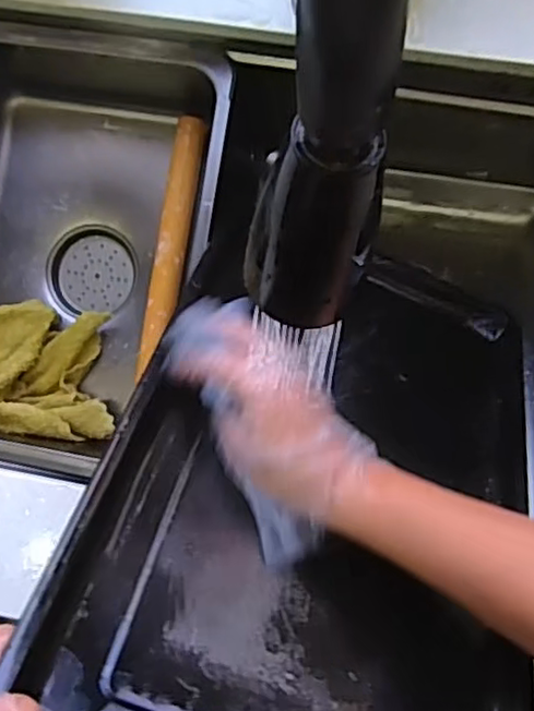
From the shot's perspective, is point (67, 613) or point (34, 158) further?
point (34, 158)

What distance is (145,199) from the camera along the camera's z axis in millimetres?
654

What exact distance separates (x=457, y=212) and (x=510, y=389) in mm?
237

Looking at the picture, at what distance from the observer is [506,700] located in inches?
14.61

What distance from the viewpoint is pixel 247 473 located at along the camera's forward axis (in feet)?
1.355

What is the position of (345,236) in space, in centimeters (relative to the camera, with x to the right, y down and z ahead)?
(2.8, -4.2, 25.5)

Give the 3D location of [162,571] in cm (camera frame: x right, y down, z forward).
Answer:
(-5.9, 12.3, 38.0)

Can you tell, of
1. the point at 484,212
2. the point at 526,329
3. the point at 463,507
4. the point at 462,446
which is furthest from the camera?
the point at 484,212

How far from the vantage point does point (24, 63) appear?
0.657m

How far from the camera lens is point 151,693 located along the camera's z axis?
33.2 cm

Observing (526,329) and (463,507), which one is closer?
(463,507)

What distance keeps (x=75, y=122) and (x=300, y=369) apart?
15.17 inches

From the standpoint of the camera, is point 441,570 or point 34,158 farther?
point 34,158

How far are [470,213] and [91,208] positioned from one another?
1.222 ft

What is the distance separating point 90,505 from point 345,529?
143mm

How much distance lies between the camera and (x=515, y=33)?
1.767 feet

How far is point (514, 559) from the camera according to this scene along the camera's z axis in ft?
1.103

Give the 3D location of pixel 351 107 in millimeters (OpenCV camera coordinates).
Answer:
(23, -66, 195)

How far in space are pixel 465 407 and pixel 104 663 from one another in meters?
0.338

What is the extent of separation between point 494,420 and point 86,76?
0.466 metres

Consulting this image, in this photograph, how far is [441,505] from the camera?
0.376m

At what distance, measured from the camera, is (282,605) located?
1.258 feet

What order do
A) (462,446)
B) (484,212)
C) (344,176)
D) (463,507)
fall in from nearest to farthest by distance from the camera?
(344,176)
(463,507)
(462,446)
(484,212)
